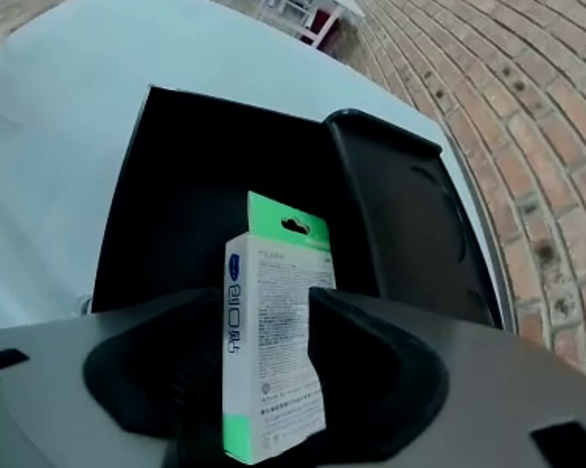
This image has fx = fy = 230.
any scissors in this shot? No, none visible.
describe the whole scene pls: A gripper with dark fingers is around a white and green carton with printed text, above an open black container. The container sits on a pale surface, with brickwork along the right side. A bit of white furniture shows at the top.
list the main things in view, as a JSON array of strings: ["white and green carton", "black open container", "gripper fingers", "pale tabletop", "brick surface"]
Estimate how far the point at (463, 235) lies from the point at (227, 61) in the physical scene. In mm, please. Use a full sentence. Between the point at (227, 61) and the point at (463, 235), the distance is 299 mm.
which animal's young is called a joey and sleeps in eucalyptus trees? The koala.
